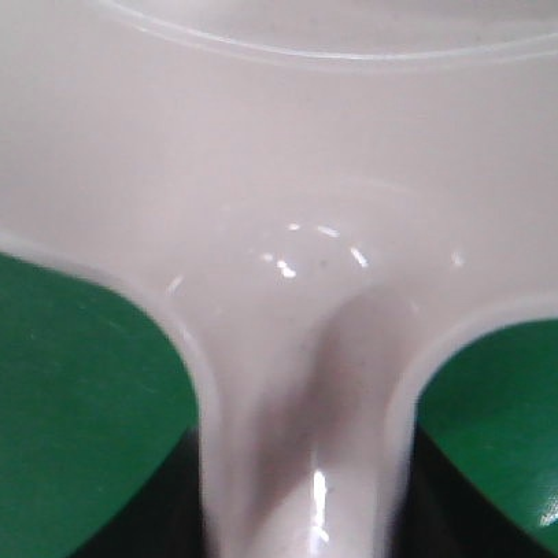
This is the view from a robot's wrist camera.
> The pan near (x=318, y=165) is how far from the camera?
A: 0.20m
B: 0.07m
C: 0.33m
D: 0.12m
D
> Tell me the horizontal and vertical moves to align the end effector with the pan near (x=318, y=165).
A: 0.00m to the right, 0.05m up
B: 0.00m to the right, 0.05m down
A
